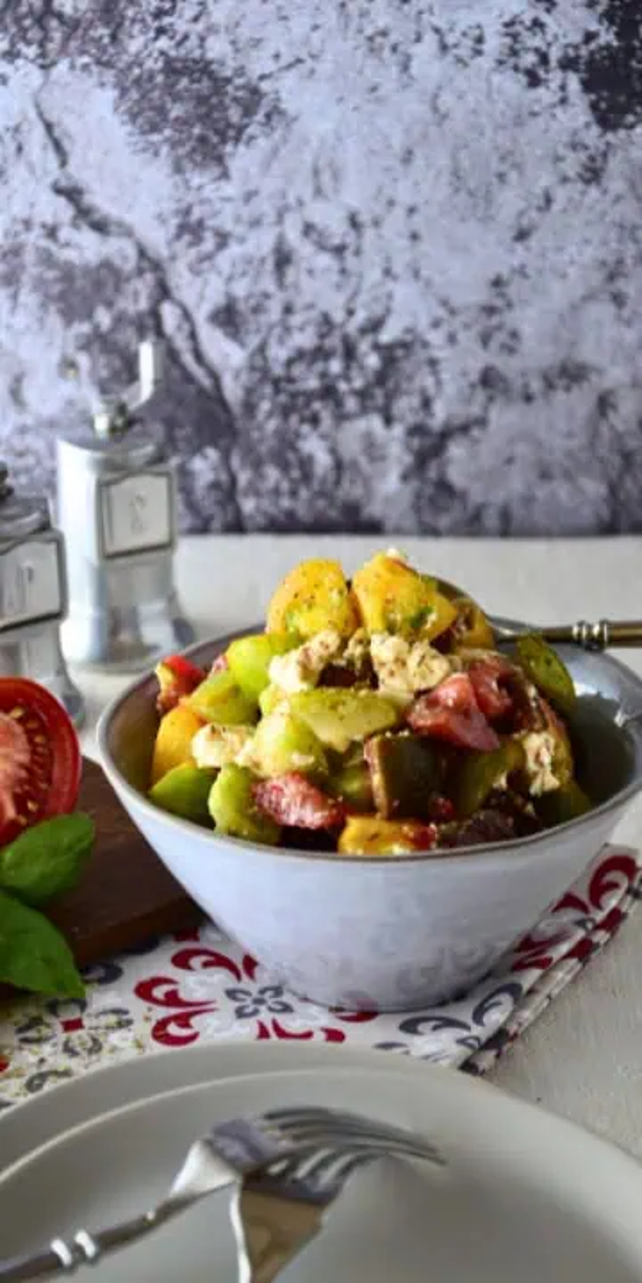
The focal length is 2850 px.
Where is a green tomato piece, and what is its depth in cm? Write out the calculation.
Location: (345, 715)
Opposite edges: (293, 711), (398, 719)
Apparent span = √((398 - 293)² + (719 - 711)²) = 105 px
Actual span ≈ 3.1 cm
Distance = focal length · actual span / apparent span = 2850 · 3.1 / 105 = 84.1 cm
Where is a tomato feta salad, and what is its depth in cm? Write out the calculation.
Location: (368, 720)
Opposite edges: (161, 720), (567, 727)
Apparent span = √((567 - 161)² + (727 - 720)²) = 406 px
Actual span ≈ 12.1 cm
Distance = focal length · actual span / apparent span = 2850 · 12.1 / 406 = 84.9 cm
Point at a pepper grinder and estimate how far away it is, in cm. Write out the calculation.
Location: (122, 530)
Opposite edges: (122, 669), (147, 341)
Apparent span = √((147 - 122)² + (669 - 341)²) = 329 px
Actual span ≈ 14.0 cm
Distance = focal length · actual span / apparent span = 2850 · 14.0 / 329 = 121.3 cm
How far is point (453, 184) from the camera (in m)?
1.364
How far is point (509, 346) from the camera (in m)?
1.397
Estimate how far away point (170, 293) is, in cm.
140.4
